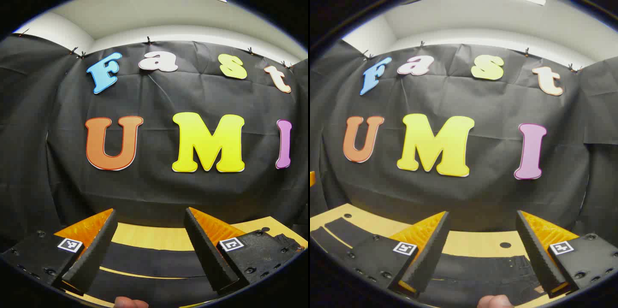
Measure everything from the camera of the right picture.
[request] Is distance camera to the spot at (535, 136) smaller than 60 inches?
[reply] yep
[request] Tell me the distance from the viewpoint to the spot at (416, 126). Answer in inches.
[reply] 30.3 inches
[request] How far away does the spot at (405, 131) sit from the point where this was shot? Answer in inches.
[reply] 30.6 inches
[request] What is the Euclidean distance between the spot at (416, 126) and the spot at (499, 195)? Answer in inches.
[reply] 26.8 inches
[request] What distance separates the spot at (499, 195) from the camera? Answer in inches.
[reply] 29.5 inches
